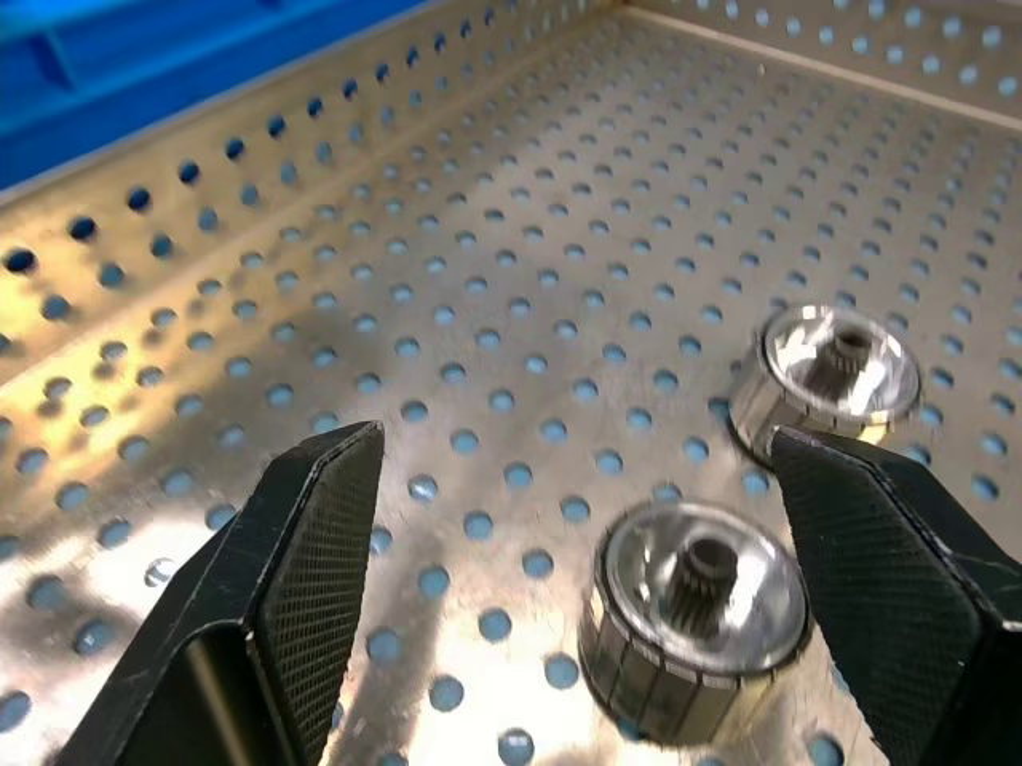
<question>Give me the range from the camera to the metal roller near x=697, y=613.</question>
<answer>I'd estimate 10.2 cm.</answer>
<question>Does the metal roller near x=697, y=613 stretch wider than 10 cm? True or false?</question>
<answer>False.</answer>
